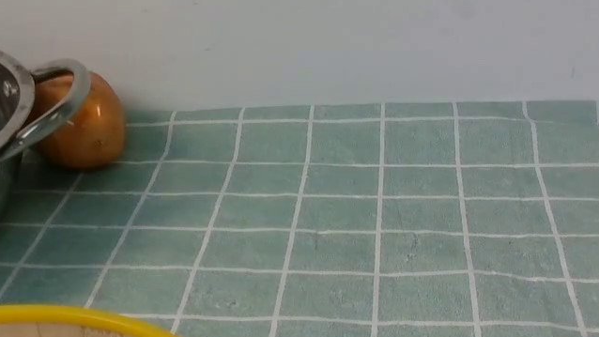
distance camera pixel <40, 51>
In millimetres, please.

595 mm from the camera.

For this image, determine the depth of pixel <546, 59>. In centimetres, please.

54.8 cm, roughly.

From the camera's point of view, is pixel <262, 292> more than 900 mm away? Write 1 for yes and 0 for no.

0

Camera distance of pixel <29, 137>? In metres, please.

Estimated at 0.422 m.

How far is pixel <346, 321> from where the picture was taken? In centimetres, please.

Depth: 38.1 cm.

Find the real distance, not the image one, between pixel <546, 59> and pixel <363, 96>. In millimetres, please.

It comes to 120 mm.

